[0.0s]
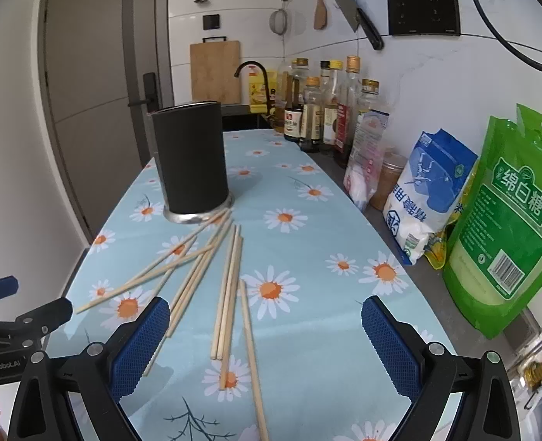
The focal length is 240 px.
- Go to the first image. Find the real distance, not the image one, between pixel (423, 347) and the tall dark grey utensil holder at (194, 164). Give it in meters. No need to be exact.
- 0.31 m
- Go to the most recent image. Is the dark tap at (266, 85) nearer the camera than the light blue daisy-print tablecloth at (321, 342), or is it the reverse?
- the light blue daisy-print tablecloth
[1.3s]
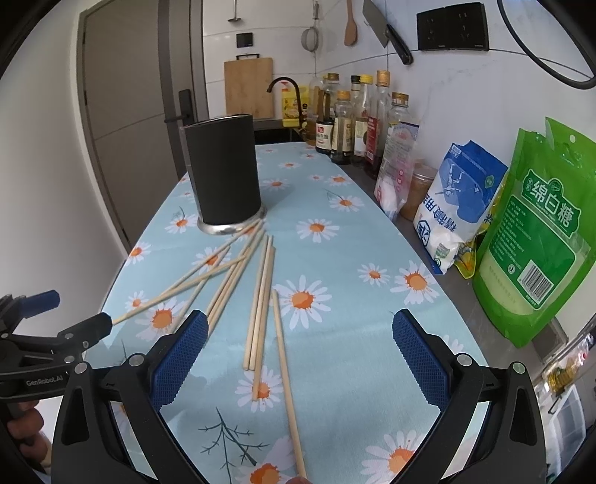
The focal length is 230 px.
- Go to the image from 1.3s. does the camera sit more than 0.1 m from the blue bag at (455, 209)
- yes
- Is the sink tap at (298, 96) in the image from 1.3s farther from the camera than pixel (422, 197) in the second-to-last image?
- yes
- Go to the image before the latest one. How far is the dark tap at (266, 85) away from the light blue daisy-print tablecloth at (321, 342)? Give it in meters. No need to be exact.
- 1.12 m
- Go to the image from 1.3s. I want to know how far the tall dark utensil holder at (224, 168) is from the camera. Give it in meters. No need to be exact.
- 0.28 m
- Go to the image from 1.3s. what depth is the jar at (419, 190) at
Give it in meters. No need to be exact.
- 0.31 m
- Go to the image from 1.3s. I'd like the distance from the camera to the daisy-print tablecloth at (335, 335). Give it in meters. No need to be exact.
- 0.20 m
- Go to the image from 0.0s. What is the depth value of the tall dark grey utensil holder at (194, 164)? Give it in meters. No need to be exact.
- 0.30 m
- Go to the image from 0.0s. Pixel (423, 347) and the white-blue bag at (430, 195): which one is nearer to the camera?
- pixel (423, 347)
